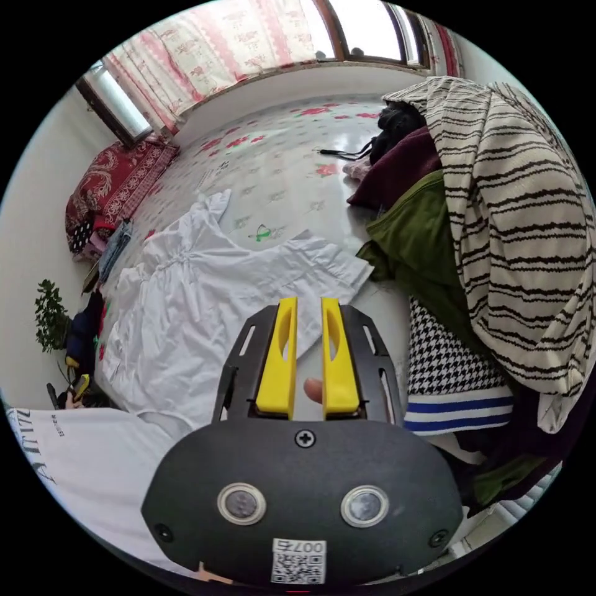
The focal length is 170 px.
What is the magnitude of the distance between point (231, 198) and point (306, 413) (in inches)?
27.02

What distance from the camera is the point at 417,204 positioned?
0.207 m

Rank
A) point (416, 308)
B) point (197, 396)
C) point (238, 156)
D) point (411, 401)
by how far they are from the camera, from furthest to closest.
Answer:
point (238, 156) → point (197, 396) → point (416, 308) → point (411, 401)

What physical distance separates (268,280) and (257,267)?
0.158ft

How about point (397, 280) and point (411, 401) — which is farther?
point (397, 280)

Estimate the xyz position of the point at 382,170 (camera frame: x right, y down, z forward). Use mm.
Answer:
(160, -254, 252)

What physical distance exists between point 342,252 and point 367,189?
0.493ft

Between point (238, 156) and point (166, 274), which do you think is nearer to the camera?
point (166, 274)

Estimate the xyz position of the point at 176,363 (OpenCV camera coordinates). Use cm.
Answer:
(-30.2, 14.7, 34.9)

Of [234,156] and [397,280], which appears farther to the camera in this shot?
[234,156]

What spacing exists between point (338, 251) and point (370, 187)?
156 mm

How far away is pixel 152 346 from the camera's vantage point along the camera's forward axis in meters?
0.361

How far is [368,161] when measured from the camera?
395 millimetres

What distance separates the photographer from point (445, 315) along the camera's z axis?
0.687 ft

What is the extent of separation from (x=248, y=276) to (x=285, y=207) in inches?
9.10

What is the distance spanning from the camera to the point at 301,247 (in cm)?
38.5

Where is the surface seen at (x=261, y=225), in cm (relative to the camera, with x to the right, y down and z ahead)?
(-10.5, -21.5, 44.6)

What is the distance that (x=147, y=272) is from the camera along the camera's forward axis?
48.8cm

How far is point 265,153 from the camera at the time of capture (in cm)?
63.7

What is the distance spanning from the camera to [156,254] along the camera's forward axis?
470 mm

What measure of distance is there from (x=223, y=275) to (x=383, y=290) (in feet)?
1.188

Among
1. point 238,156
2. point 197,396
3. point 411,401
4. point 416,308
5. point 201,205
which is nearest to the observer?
point 411,401

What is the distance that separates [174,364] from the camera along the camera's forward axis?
34.8 centimetres
